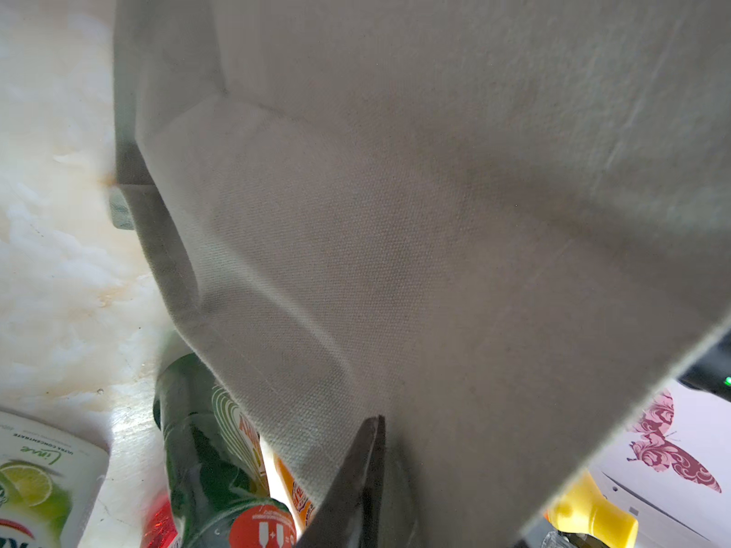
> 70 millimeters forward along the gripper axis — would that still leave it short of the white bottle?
No.
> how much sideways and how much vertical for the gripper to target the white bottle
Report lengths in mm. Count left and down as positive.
199, 95
